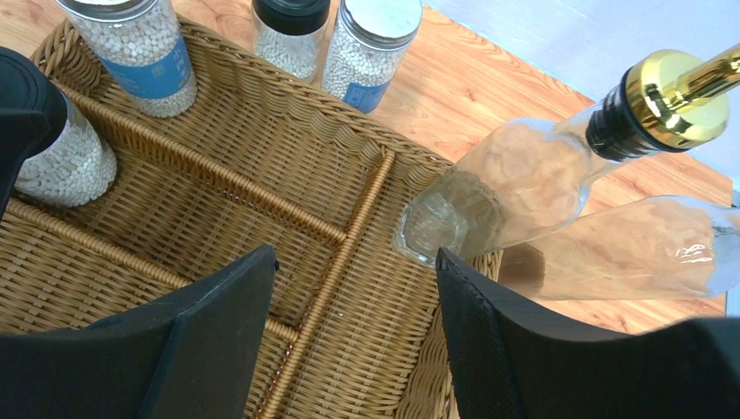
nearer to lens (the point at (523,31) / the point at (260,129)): the point at (260,129)
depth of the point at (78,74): 30 cm
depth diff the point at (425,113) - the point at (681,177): -8 cm
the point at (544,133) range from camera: 18 cm
